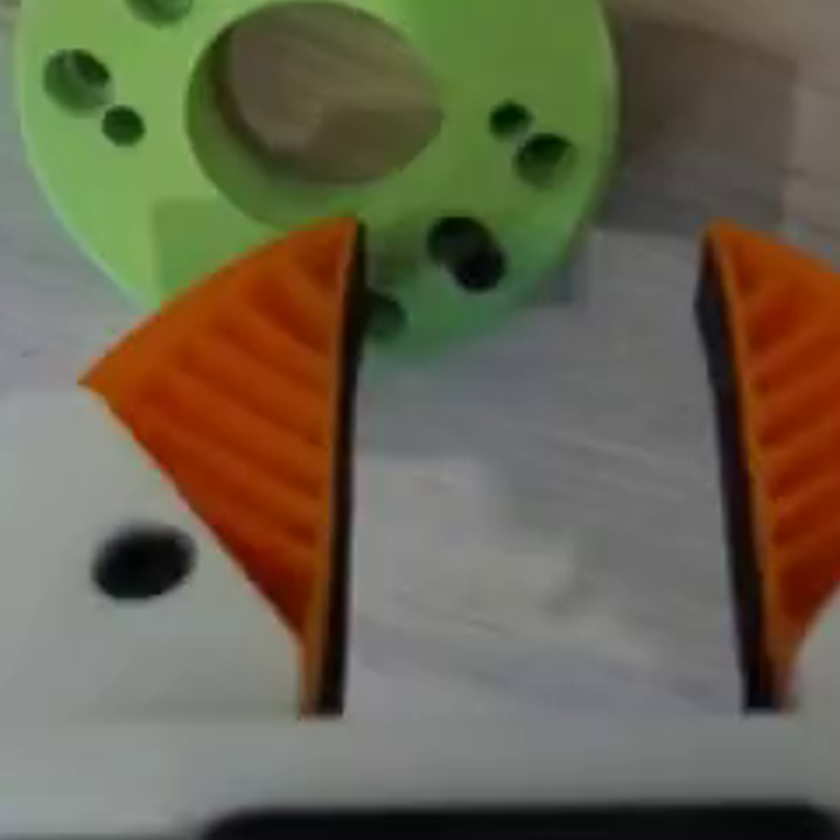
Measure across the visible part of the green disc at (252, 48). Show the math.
Actual size ≈ 8.5 cm
Edge pixels: (23, 5), (615, 117)
Size in pixels = √((615 − 23)² + (117 − 5)²) = 603 px
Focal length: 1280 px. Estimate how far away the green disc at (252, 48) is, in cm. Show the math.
Distance = focal length × actual size / size in pixels = 1280 × 8.5 / 603 = 18.0 cm
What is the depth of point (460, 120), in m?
0.189
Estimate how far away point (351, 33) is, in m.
0.201
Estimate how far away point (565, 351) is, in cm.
23.1
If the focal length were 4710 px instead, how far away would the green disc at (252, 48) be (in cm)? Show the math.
Distance = focal length × actual size / size in pixels = 4710 × 8.5 / 603 = 66.4 cm
